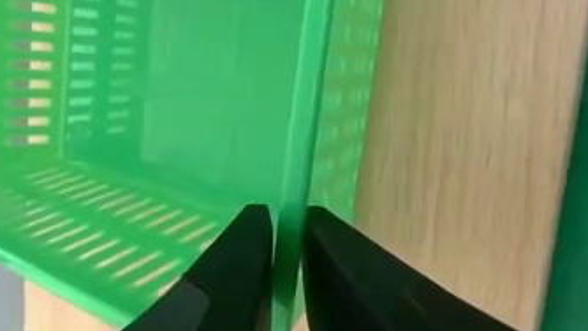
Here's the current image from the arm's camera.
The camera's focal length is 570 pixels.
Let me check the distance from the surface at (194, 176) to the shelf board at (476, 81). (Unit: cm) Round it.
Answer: roughly 10 centimetres
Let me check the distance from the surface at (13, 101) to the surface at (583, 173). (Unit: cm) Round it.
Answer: roughly 19 centimetres
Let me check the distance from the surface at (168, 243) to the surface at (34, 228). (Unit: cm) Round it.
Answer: roughly 4 centimetres
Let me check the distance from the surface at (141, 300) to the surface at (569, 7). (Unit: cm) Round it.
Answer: roughly 12 centimetres
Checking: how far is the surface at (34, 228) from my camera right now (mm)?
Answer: roughly 169 millimetres
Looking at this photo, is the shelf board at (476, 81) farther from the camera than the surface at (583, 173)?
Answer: no
